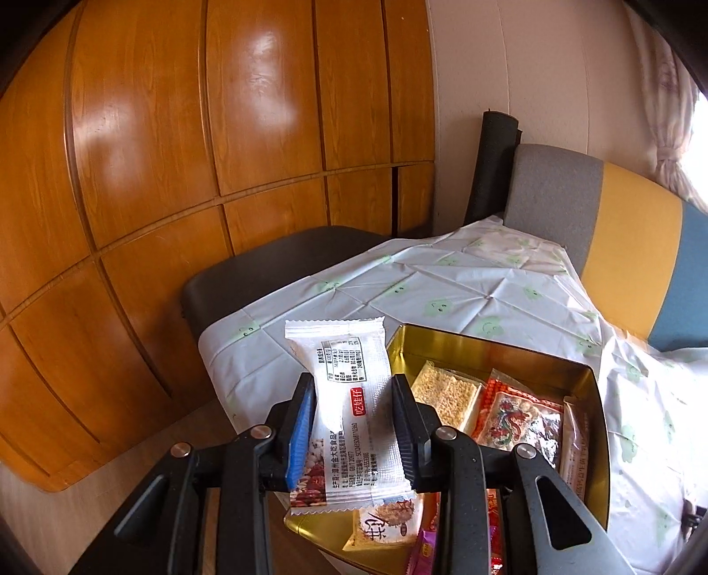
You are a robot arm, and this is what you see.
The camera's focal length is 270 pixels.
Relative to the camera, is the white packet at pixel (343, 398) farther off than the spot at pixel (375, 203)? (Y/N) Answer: N
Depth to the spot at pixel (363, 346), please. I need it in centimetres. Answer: 12.3 cm
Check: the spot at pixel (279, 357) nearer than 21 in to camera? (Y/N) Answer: Y
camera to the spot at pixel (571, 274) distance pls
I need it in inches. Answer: 24.5 in
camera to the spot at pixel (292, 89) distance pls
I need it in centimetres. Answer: 62.4 cm
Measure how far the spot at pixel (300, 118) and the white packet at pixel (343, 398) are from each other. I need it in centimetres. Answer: 88.4 cm
